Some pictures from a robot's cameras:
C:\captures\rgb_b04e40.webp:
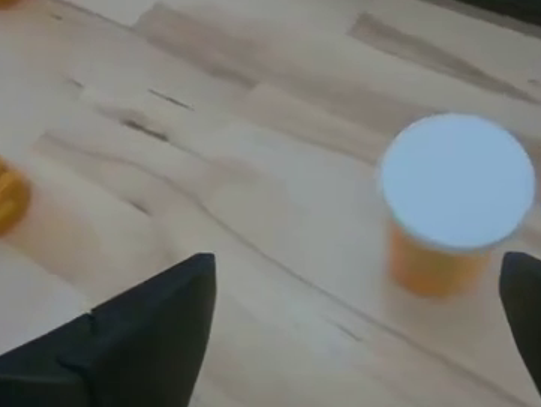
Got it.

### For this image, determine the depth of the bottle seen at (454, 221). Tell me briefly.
Around 0.135 meters.

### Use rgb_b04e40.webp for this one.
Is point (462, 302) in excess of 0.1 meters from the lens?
Yep.

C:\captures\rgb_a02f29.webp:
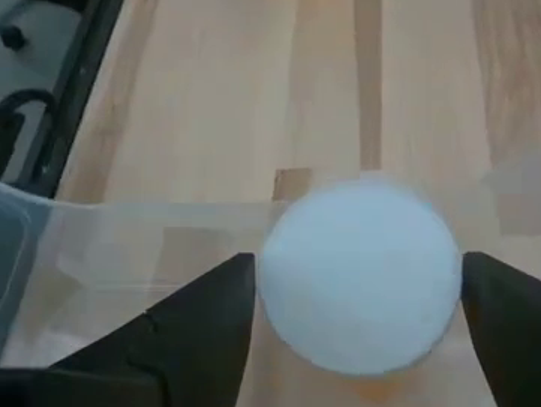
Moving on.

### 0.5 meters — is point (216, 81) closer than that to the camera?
Yep.

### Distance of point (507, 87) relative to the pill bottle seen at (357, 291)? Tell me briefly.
Somewhere around 0.148 meters.

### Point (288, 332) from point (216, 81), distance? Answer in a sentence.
That's roughly 0.159 meters.

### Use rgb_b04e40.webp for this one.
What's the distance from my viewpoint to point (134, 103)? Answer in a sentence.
Its depth is about 0.262 meters.

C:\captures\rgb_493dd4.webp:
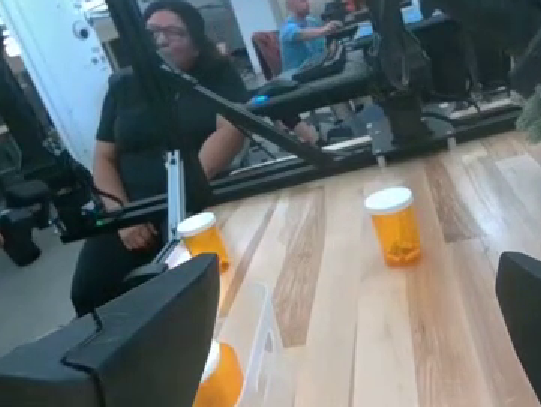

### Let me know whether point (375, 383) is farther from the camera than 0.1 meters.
Yep.

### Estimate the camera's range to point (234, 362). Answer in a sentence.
It's 0.379 meters away.

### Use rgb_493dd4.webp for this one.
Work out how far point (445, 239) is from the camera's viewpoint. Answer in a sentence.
The camera is 0.473 meters from point (445, 239).

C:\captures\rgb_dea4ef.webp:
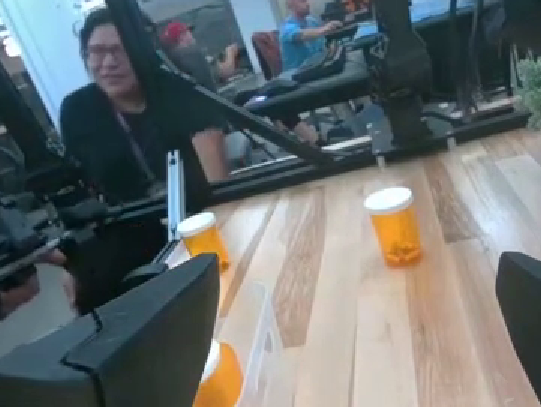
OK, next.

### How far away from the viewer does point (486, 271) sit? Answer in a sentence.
It's roughly 0.404 meters from the lens.

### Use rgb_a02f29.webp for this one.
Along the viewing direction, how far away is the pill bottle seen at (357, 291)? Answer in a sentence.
The camera is 0.103 meters from the pill bottle seen at (357, 291).

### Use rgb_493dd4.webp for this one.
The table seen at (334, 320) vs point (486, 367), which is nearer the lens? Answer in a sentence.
Point (486, 367) is closer to the camera.

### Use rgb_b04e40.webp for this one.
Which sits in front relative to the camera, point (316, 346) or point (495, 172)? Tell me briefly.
Point (495, 172).

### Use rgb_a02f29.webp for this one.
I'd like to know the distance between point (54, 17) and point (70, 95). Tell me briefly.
Roughly 1.579 meters.

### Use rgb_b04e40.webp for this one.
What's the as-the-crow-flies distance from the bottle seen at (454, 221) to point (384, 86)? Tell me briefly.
Close to 0.121 meters.

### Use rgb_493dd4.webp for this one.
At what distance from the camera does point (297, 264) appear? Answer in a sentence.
I'd estimate 0.537 meters.

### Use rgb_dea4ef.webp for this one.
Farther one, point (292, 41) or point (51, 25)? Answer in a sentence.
The more distant is point (51, 25).

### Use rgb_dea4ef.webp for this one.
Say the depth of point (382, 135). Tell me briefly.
About 0.756 meters from the camera.

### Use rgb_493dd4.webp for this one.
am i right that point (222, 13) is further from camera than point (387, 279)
Yep.

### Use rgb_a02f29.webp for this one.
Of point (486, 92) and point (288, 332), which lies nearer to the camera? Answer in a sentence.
Point (288, 332) is closer.

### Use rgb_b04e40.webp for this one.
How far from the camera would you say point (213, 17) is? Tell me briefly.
Depth: 0.280 meters.

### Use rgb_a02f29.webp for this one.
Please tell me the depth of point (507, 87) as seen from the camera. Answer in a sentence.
The depth is 0.202 meters.

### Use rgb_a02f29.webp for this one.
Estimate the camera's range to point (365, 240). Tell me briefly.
Close to 0.108 meters.

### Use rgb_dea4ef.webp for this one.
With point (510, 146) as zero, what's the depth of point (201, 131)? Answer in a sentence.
I'd say 0.170 meters.

